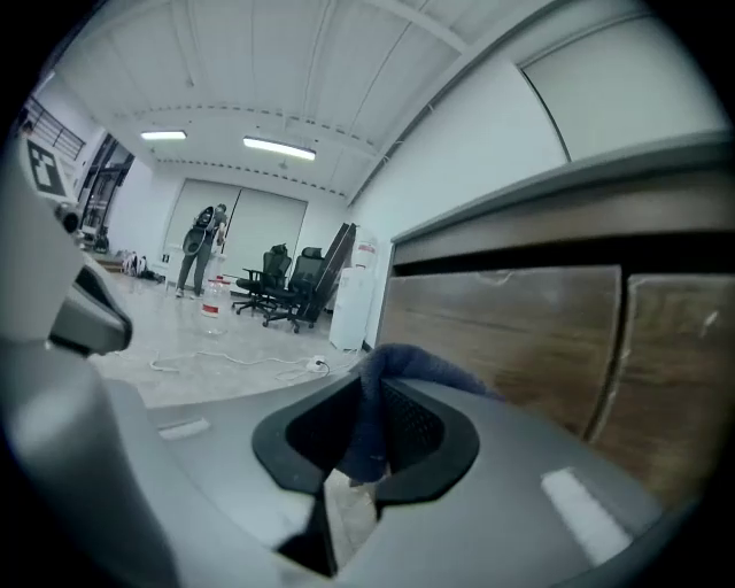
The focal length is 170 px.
farthest of pixel (x=445, y=180) and pixel (x=237, y=296) = pixel (x=237, y=296)
pixel (x=363, y=342)-pixel (x=520, y=268) closer to camera = pixel (x=520, y=268)
nearer of pixel (x=411, y=191) and pixel (x=496, y=316) = pixel (x=496, y=316)
real distance pixel (x=363, y=342) to pixel (x=411, y=191) = 1.58m
